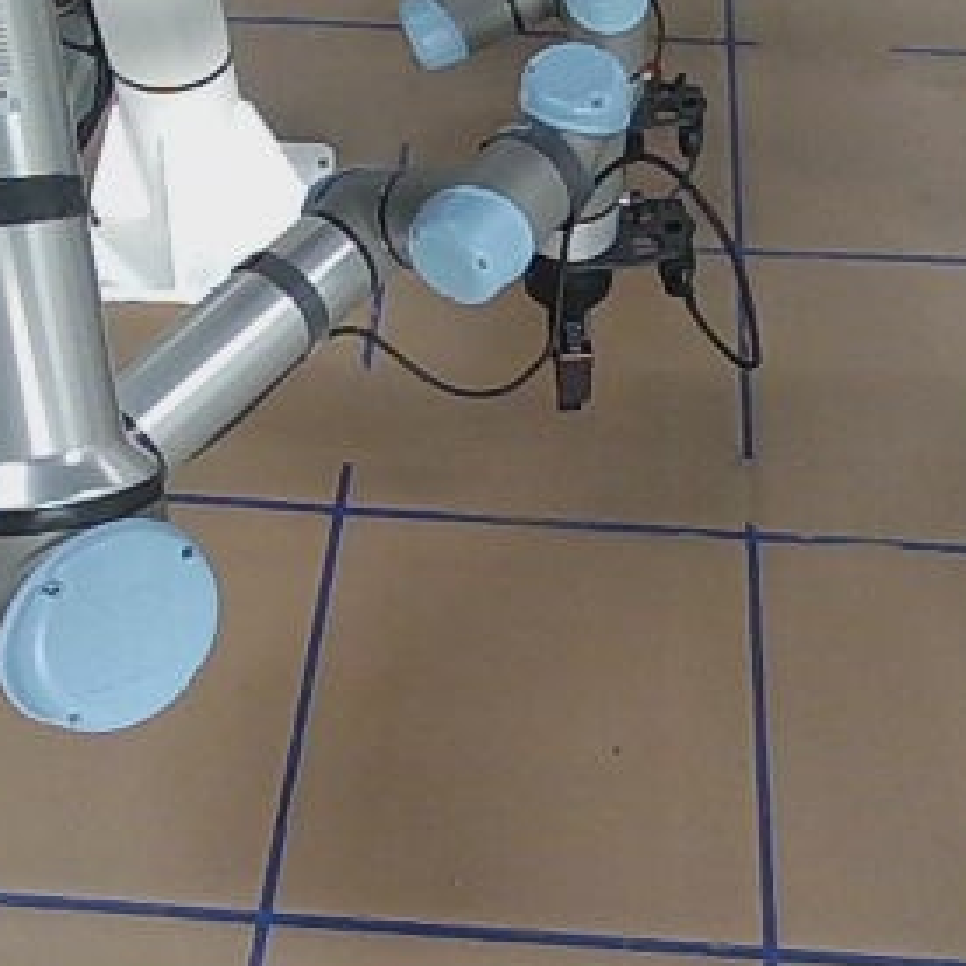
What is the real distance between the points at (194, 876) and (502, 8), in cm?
86.8
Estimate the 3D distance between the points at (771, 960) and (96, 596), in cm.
61.7
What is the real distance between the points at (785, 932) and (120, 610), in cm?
60.6
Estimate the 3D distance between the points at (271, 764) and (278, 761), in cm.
0.7
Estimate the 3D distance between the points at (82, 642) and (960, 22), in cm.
154.0
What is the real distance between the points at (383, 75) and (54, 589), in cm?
119.6
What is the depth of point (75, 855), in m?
1.054
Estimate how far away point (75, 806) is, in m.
1.079
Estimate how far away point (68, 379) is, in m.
0.649
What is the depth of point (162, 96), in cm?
129.0
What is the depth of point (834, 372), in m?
1.360
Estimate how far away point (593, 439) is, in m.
1.307
